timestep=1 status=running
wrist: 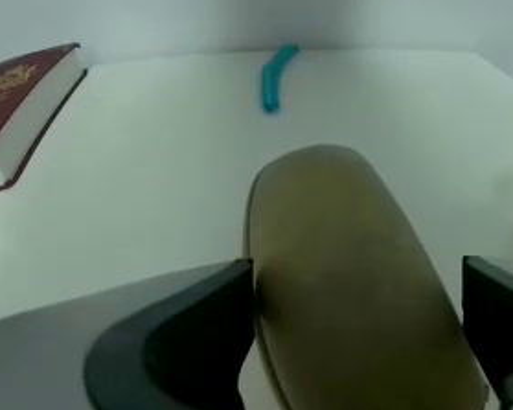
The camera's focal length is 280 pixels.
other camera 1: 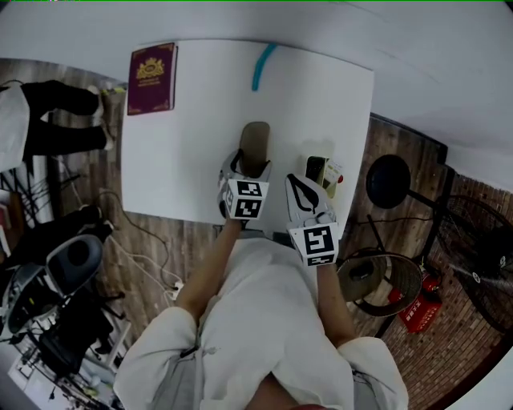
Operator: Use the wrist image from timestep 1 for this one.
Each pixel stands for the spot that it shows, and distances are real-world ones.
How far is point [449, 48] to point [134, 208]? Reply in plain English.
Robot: A straight line from point [449, 48] to point [134, 208] would be 478 millimeters long.
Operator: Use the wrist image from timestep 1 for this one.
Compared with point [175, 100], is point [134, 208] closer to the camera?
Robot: Yes.
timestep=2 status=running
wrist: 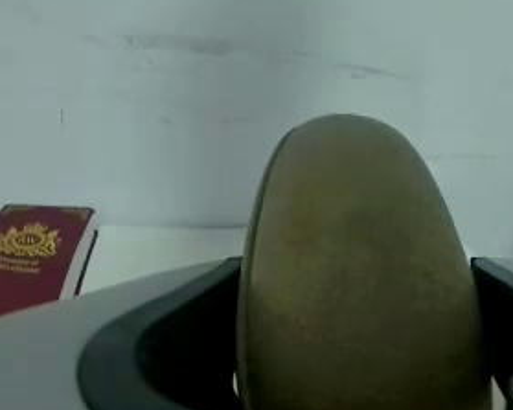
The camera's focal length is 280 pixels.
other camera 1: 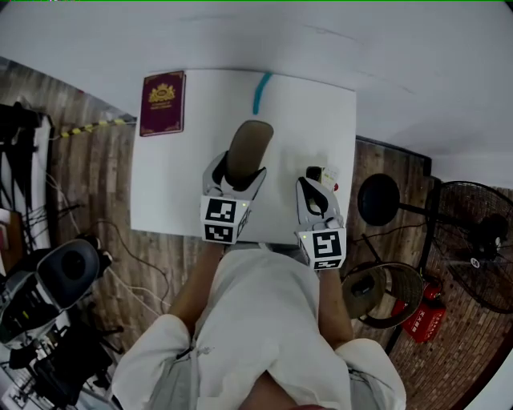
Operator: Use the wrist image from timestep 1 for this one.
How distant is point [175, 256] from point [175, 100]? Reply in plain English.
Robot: From point [175, 100] to point [175, 256] it is 177 millimeters.
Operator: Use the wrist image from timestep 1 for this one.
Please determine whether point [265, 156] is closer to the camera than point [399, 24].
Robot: Yes.
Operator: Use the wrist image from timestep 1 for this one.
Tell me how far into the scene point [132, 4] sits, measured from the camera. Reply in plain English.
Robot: The distance between the lens and point [132, 4] is 304 millimeters.
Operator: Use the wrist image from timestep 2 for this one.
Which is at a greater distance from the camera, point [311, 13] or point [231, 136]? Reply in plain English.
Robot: When point [311, 13] and point [231, 136] are compared by camera distance, the farther is point [231, 136].
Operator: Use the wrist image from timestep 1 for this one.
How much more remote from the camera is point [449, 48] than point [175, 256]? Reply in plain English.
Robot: The depth of point [449, 48] minus the depth of point [175, 256] comes out to 145 millimeters.
